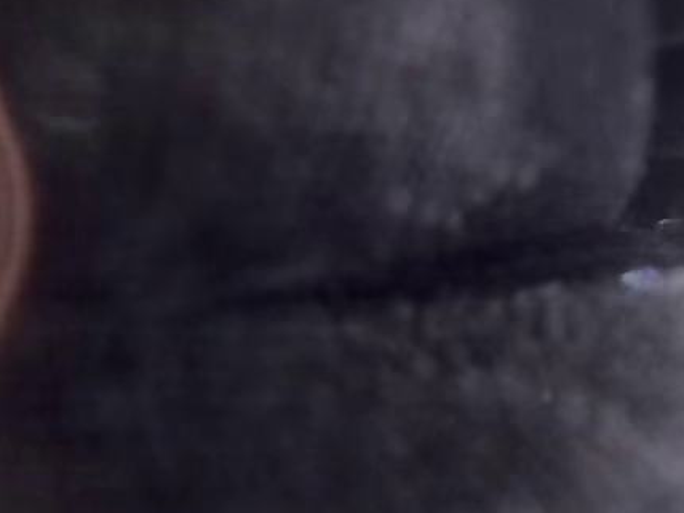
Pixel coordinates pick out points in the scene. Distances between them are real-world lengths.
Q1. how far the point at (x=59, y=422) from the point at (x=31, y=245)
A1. 1.7 centimeters.

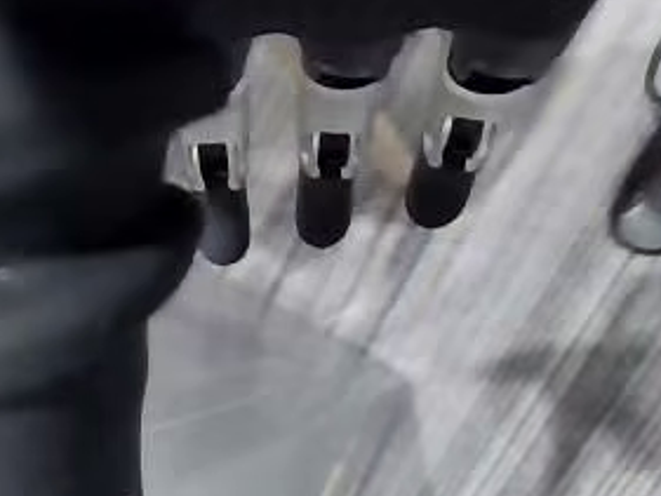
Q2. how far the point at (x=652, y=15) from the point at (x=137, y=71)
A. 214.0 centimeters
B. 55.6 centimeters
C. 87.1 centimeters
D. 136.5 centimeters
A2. B

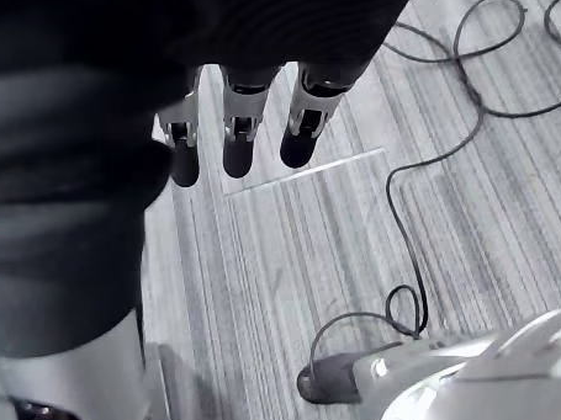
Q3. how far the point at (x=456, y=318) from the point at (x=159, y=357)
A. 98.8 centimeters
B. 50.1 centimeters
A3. B

